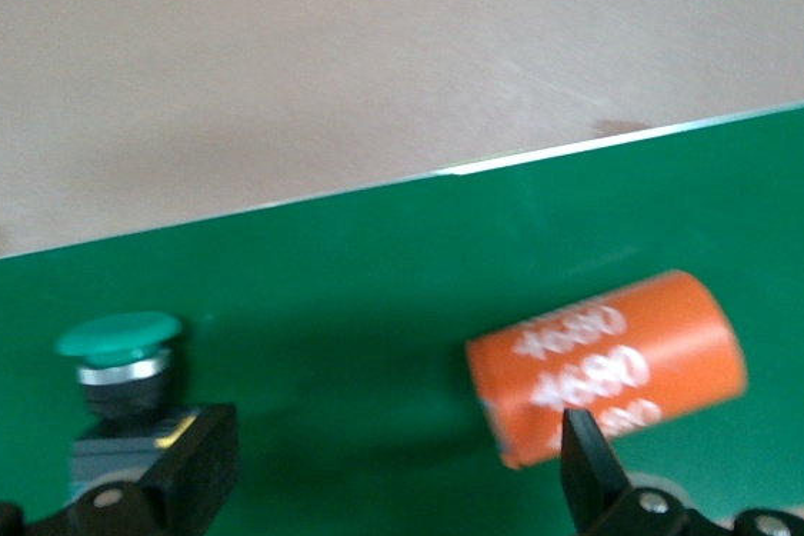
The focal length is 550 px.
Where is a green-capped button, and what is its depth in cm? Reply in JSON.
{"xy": [124, 339], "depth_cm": 20.6}
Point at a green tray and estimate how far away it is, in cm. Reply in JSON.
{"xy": [330, 310], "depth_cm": 21.4}
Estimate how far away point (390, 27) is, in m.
0.280
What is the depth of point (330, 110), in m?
0.283
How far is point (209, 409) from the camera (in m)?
0.142
